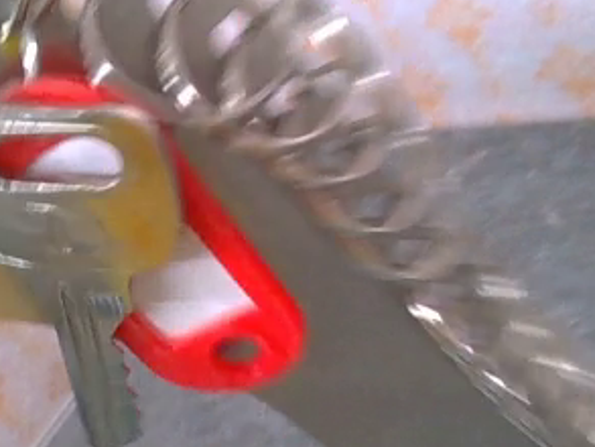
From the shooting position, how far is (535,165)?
62.7 cm

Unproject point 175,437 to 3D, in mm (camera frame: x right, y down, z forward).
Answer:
(-98, 172, 624)

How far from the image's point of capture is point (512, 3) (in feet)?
1.98

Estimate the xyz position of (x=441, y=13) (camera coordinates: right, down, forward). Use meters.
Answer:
(0.110, -0.164, 0.645)

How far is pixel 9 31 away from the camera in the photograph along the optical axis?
0.08m

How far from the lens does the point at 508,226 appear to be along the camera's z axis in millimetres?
597

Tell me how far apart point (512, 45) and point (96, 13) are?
58.8 cm

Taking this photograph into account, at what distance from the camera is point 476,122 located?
2.316 ft

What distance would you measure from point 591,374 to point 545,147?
0.717 feet

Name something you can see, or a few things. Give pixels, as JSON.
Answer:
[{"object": "keys", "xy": [210, 322]}, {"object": "keyring", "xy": [252, 315]}]

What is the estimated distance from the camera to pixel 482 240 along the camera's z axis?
601mm

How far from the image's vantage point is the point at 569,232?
56.2cm

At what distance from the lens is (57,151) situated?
0.09 meters
